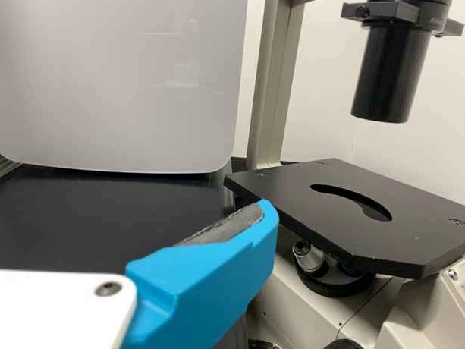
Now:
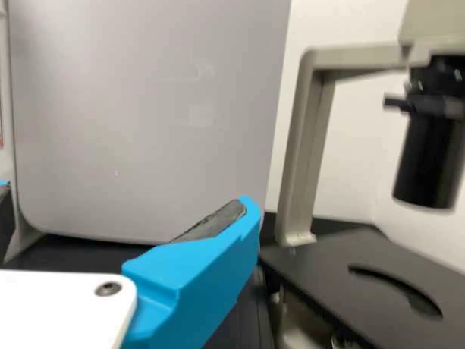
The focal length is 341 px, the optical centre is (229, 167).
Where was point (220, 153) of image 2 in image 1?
[189, 81]
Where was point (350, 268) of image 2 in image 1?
[313, 185]
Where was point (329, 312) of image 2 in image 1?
[288, 216]
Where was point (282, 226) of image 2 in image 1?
[253, 155]
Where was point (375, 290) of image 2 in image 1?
[332, 200]
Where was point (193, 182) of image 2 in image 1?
[163, 112]
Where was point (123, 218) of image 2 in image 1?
[96, 149]
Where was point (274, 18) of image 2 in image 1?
out of view
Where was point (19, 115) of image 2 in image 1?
out of view
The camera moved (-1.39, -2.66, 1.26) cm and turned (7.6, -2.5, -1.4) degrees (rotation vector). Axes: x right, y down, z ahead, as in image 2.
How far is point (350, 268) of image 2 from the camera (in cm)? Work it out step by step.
Same point in image 1: (313, 185)
Lens distortion: small
Corrected for the turn = (313, 185) rotated by (-7.6, 2.5, 1.4) degrees = (329, 234)
Parallax in y = 234 - 268 = -34 px
Pixels from centre = 234 - 167 = 67 px
Depth = (focal length * move down - pixels from centre * move ahead) / parallax = (341 * (-2.66) - 67 * 1.26) / (-34) = (-907.06 - 84.42) / (-34) = -991.48 / (-34) = 29.2 cm
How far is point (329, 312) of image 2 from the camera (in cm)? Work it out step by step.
Same point in image 1: (288, 216)
Lens distortion: small
Corrected for the turn = (288, 216) rotated by (-7.6, 2.5, 1.4) degrees = (304, 266)
Parallax in y = 266 - 312 = -46 px
Pixels from centre = 266 - 167 = 99 px
Depth = (focal length * move down - pixels from centre * move ahead) / parallax = (341 * (-2.66) - 99 * 1.26) / (-46) = (-907.06 - 124.74) / (-46) = -1031.8 / (-46) = 22.4 cm
